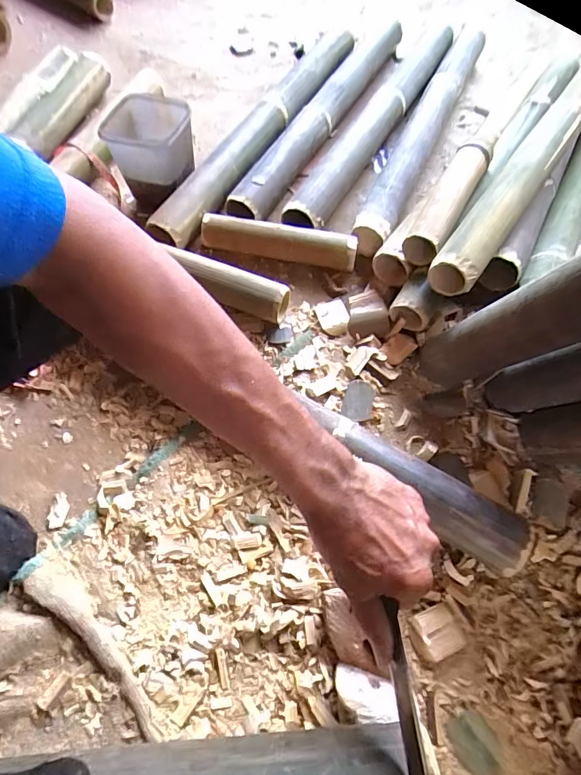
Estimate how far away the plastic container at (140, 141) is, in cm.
66.9
